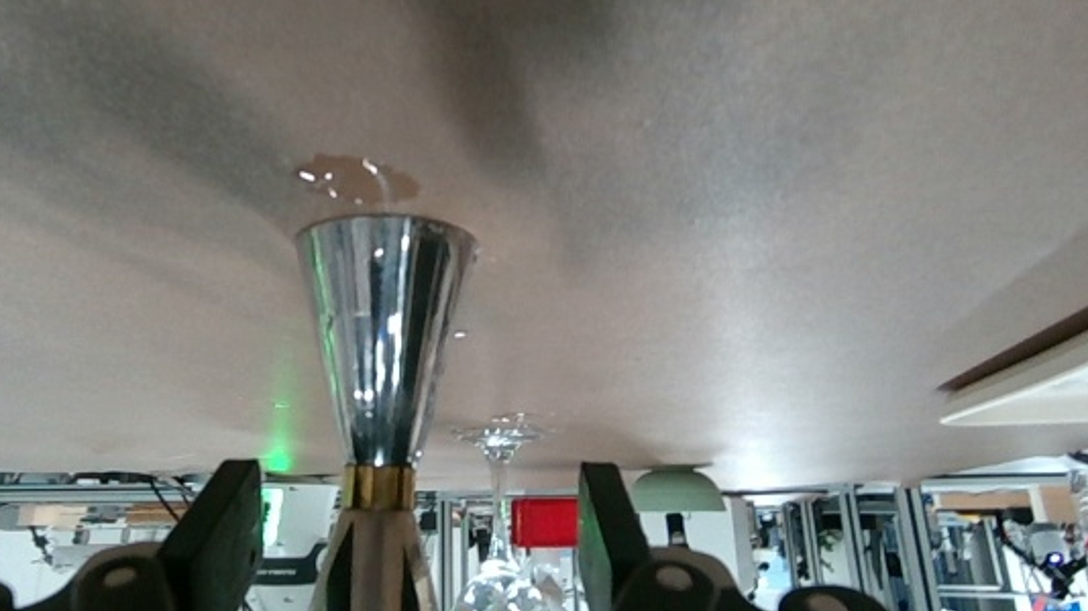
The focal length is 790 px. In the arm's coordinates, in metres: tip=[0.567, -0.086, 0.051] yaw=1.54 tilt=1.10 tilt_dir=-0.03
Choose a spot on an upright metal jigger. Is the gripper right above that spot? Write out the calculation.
Upright metal jigger: pixel (384, 330)
Going straight down, the gripper lands at: (417, 499)
Gap right in the picture ≈ -0.006 m
Gap up in the picture ≈ 0.012 m
Picture right, in the arm's axes = (cos(yaw), sin(yaw)) = (cos(1.54), sin(1.54)) = (0.031, 1.000)
Picture up, in the arm's axes = (-sin(yaw), cos(yaw)) = (-1.000, 0.031)
Move = gap right × picture right + gap up × picture up = -0.006 × (0.031, 1.000) + 0.012 × (-1.000, 0.031) = (-0.012, -0.006) m
New position = tip + move = (0.567, -0.086) + (-0.012, -0.006) = (0.555, -0.092) m
Length of the move = √((-0.012)² + (-0.006)²) = 0.013 m
Lined up (within 0.02 m)? 0.013 < 0.02, so yes
